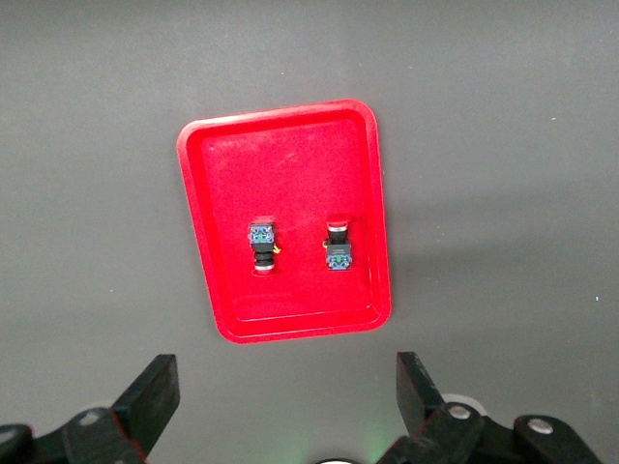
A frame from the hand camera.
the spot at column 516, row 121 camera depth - 50.6 centimeters
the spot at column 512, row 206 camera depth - 54.0 centimeters
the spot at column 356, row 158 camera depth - 52.3 centimeters
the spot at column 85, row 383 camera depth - 63.7 centimeters
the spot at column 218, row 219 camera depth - 55.3 centimeters
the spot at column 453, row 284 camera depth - 57.6 centimeters
